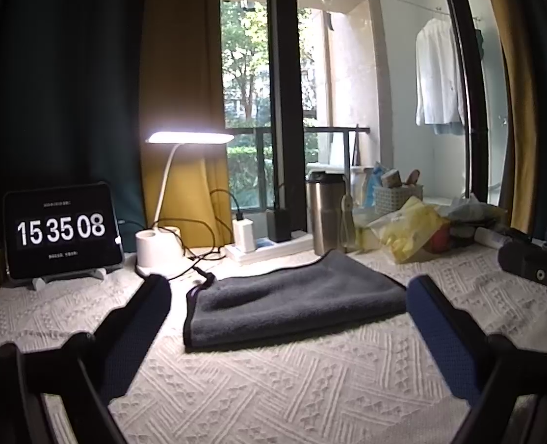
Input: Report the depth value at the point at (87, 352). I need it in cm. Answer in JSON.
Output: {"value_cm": 6.8}
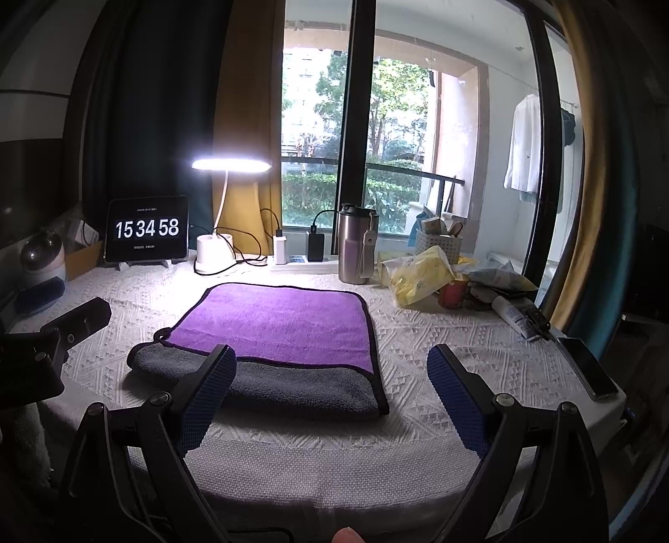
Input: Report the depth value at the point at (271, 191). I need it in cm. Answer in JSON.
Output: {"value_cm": 59.2}
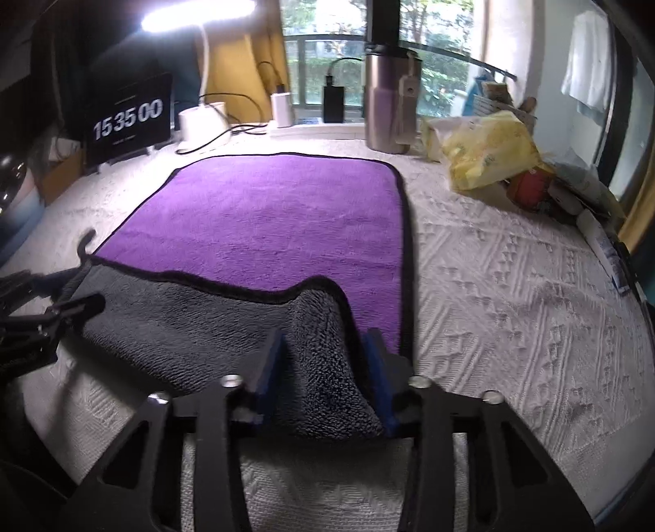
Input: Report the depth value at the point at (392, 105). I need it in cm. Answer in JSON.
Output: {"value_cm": 28.2}
